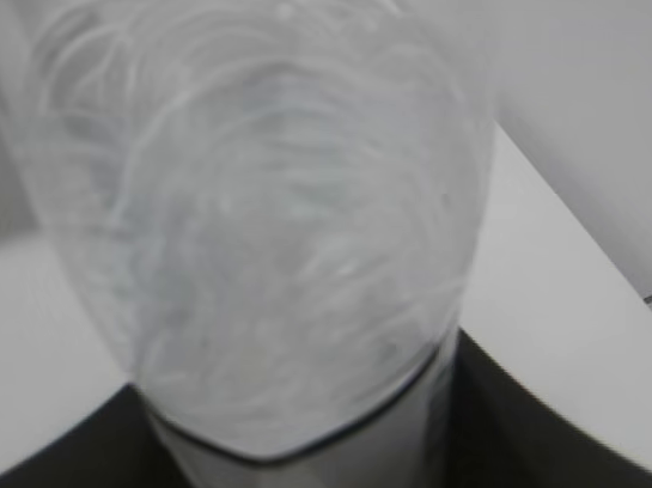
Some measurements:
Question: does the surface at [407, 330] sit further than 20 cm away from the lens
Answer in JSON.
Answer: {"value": true}

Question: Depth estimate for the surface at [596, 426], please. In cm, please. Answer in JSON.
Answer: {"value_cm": 28.2}

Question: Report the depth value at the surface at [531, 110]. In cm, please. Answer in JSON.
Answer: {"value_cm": 34.5}

